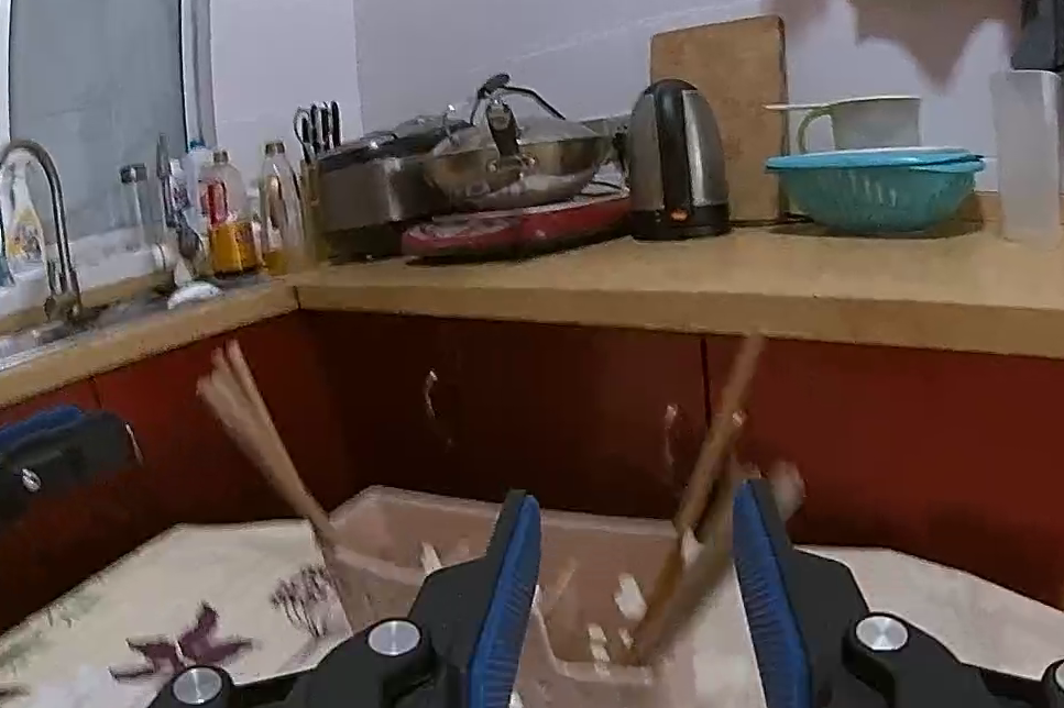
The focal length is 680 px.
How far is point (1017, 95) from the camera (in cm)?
67.7
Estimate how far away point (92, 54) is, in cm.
118.3
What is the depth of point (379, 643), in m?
0.068
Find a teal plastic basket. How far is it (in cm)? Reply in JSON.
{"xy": [856, 192], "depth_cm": 79.7}
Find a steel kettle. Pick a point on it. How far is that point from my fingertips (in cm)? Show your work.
Where the fingertips would meet: pixel (639, 526), depth ≈ 12.9 cm
Steel kettle: pixel (679, 192), depth ≈ 91.8 cm
Ahead = object depth − fingertip depth = 91.8 − 12.9 = 78.9 cm
Right of the fingertips ≈ 6.1 cm
Down from the fingertips ≈ -24.1 cm
Straight-line distance = √(ahead² + right² + down²) = √(78.9² + 6.1² + (-24.1)²) = 82.7 cm
